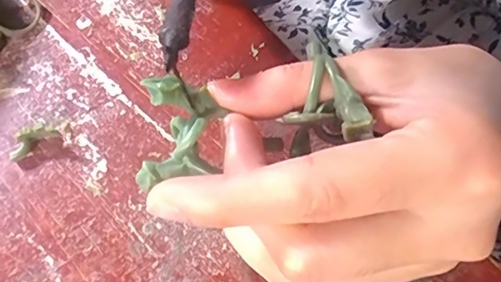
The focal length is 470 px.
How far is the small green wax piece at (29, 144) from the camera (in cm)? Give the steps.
Opposite edges: (9, 158), (57, 128)
Actual size ≈ 2.2 cm
Apparent size = √((57 - 9)² + (158 - 128)²) = 57 px
Distance from the camera = focal length × actual size / apparent size = 470 × 2.2 / 57 = 18.1 cm
